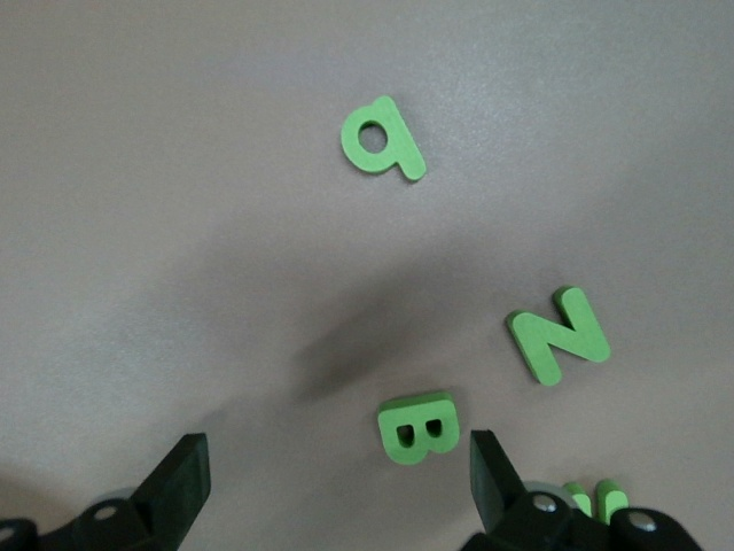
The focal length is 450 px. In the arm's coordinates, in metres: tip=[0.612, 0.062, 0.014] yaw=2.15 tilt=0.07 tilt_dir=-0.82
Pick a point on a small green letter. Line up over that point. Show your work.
Small green letter: at (401, 152)
Where the gripper would land: (346, 415)
Offset right in the image ~ 0.023 m
Offset up in the image ~ 0.105 m
Image right, in the arm's axes = (cos(yaw), sin(yaw)) = (cos(2.15), sin(2.15)) = (-0.547, 0.837)
Image up, in the arm's axes = (-sin(yaw), cos(yaw)) = (-0.837, -0.547)
Move = offset right * image right + offset up * image up = 0.023 * (-0.547, 0.837) + 0.105 * (-0.837, -0.547) = (-0.100, -0.038) m
Target = tip + move = (0.612, 0.062) + (-0.100, -0.038) = (0.512, 0.024) m
Distance to move = sqrt((-0.100)**2 + (-0.038)**2) = 0.107 m
Lined up already (within 0.02 m)? 0.107 >= 0.02, so no
